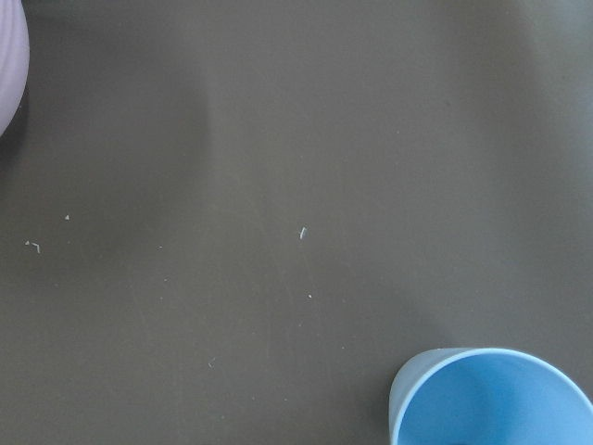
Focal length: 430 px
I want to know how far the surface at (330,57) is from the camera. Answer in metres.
0.260
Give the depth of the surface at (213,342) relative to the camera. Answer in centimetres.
23.7
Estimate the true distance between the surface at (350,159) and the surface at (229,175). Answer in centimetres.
7.1
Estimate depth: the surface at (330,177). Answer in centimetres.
24.8
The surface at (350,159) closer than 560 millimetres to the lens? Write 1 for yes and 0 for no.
1
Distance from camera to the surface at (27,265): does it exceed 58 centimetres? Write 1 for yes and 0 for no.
0
